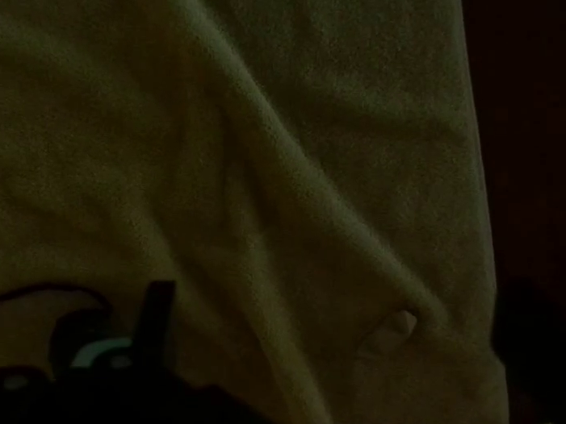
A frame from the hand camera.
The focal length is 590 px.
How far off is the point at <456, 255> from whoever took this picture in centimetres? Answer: Around 57.4 centimetres.
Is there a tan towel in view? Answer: Yes.
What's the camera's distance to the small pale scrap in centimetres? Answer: Around 57.8 centimetres.
